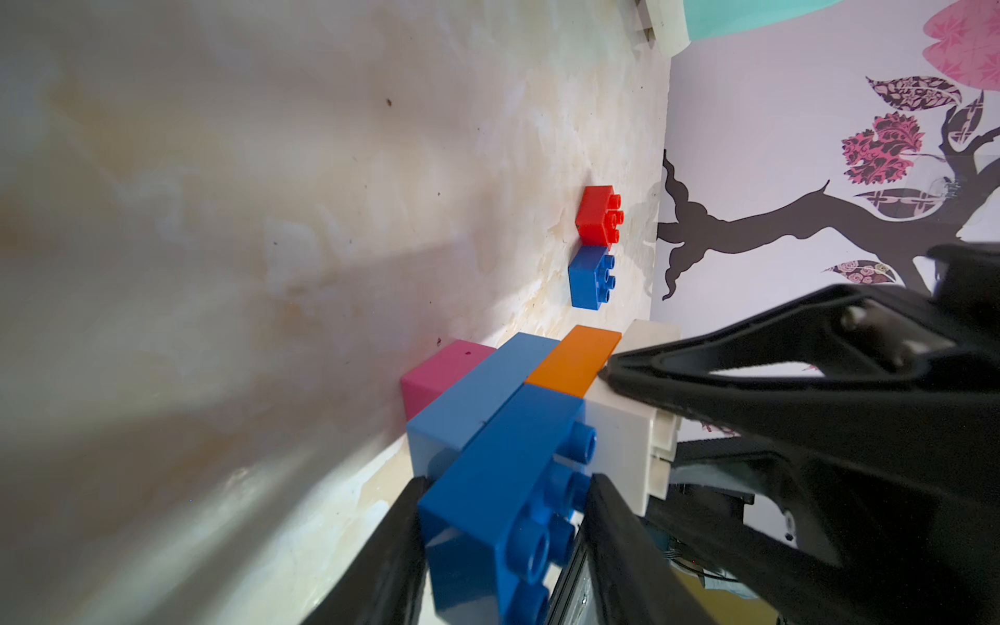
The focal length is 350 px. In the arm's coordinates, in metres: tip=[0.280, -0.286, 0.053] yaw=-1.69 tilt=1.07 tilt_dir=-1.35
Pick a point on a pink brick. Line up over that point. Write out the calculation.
Pink brick: pixel (441, 367)
Going straight down, the gripper lands at: (395, 451)
Error right in the image ≈ 0.015 m
Error up in the image ≈ 0.024 m
Image right, in the arm's axes = (cos(yaw), sin(yaw)) = (cos(-1.69), sin(-1.69)) = (-0.119, -0.993)
Image up, in the arm's axes = (-sin(yaw), cos(yaw)) = (0.993, -0.119)
Move = error right × image right + error up × image up = 0.015 × (-0.119, -0.993) + 0.024 × (0.993, -0.119) = (0.022, -0.018) m
Goal = tip + move = (0.280, -0.286) + (0.022, -0.018) = (0.302, -0.304) m
Distance to move = √(0.022² + (-0.018)²) = 0.028 m
Already lined up (within 0.02 m)? 0.028 ≥ 0.02, so no
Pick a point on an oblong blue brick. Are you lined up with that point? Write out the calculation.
Oblong blue brick: pixel (502, 460)
Going straight down, the gripper lands at: (395, 451)
Error right in the image ≈ -0.009 m, ignoring height (the point only appears right of the landing spot because of the viewpoint)
Error up in the image ≈ 0.017 m, ignoring height (the point only appears below the landing spot because of the viewpoint)
Image right, in the arm's axes = (cos(yaw), sin(yaw)) = (cos(-1.69), sin(-1.69)) = (-0.119, -0.993)
Image up, in the arm's axes = (-sin(yaw), cos(yaw)) = (0.993, -0.119)
Move = error right × image right + error up × image up = -0.009 × (-0.119, -0.993) + 0.017 × (0.993, -0.119) = (0.018, 0.007) m
Goal = tip + move = (0.280, -0.286) + (0.018, 0.007) = (0.298, -0.279) m
Distance to move = √(0.018² + 0.007²) = 0.019 m
Lined up (within 0.02 m)? 0.019 < 0.02, so yes
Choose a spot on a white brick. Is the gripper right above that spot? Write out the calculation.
White brick: pixel (623, 432)
Going straight down, the gripper lands at: (395, 451)
Error right in the image ≈ 0.024 m
Error up in the image ≈ 0.014 m
Image right, in the arm's axes = (cos(yaw), sin(yaw)) = (cos(-1.69), sin(-1.69)) = (-0.119, -0.993)
Image up, in the arm's axes = (-sin(yaw), cos(yaw)) = (0.993, -0.119)
Move = error right × image right + error up × image up = 0.024 × (-0.119, -0.993) + 0.014 × (0.993, -0.119) = (0.011, -0.025) m
Goal = tip + move = (0.280, -0.286) + (0.011, -0.025) = (0.291, -0.311) m
Distance to move = √(0.011² + (-0.025)²) = 0.027 m
Lined up (within 0.02 m)? 0.027 ≥ 0.02, so no
